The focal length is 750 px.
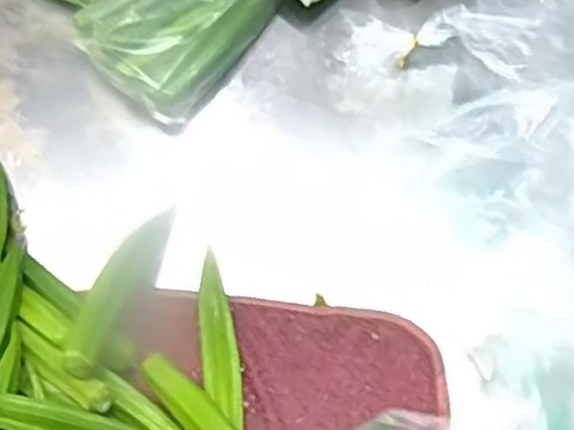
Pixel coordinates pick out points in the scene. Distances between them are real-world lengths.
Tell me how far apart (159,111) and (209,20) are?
0.079 meters

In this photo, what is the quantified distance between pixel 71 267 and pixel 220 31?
0.206 meters

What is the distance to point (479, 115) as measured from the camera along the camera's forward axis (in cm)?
52.1

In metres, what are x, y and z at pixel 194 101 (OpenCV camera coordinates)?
(-0.070, -0.084, 0.559)

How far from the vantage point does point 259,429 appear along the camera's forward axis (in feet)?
1.541

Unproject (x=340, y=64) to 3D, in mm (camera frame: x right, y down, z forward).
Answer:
(39, -115, 593)

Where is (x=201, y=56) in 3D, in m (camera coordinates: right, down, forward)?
(-0.062, -0.113, 0.544)

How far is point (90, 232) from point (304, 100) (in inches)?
7.59

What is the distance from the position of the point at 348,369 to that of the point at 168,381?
117 mm

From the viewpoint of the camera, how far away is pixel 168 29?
1.792 feet

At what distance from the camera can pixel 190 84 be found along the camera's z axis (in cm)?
54.7

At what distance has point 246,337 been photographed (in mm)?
493

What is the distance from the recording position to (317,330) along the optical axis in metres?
0.499

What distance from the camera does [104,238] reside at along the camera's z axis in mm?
565

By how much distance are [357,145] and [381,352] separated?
16.2 centimetres

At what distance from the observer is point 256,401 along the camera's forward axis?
1.561 ft

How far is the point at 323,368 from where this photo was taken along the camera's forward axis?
49.1 cm
